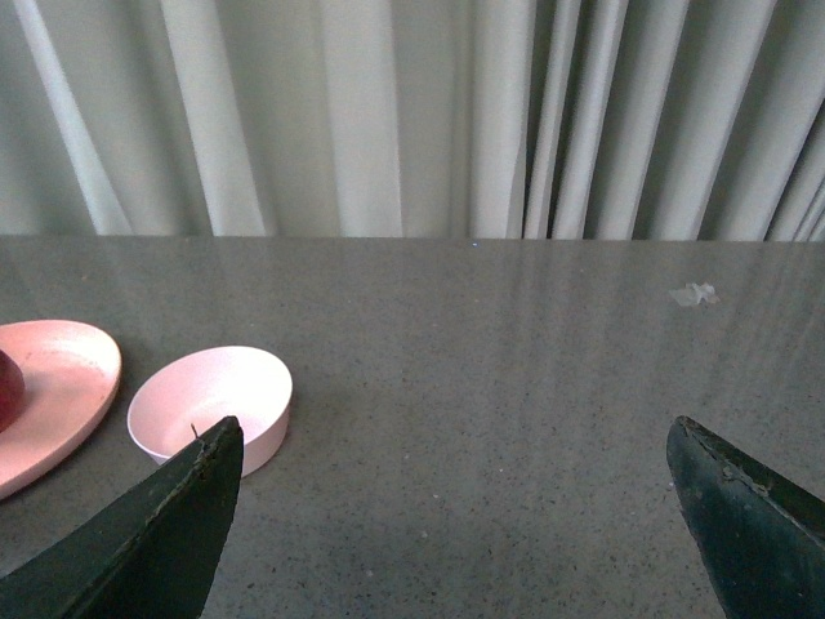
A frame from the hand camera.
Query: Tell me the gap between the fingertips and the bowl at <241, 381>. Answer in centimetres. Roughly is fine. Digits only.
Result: 37
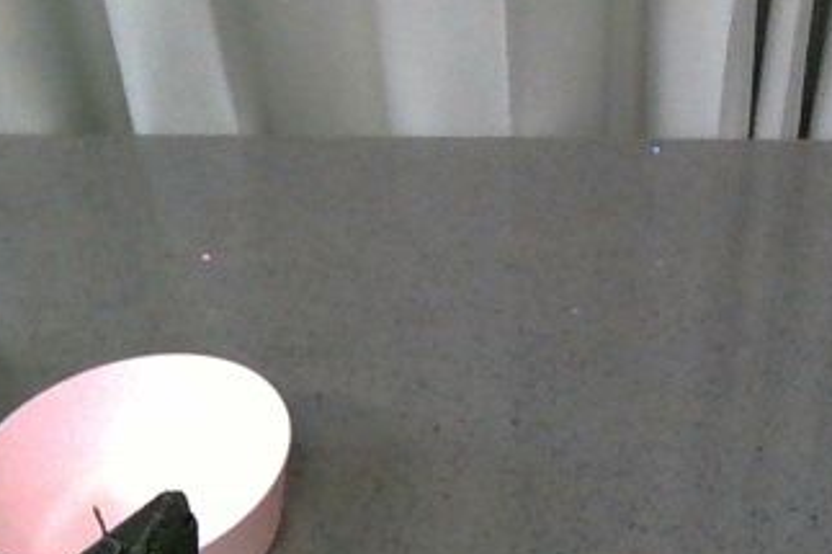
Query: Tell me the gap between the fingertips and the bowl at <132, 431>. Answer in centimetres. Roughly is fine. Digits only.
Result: 38
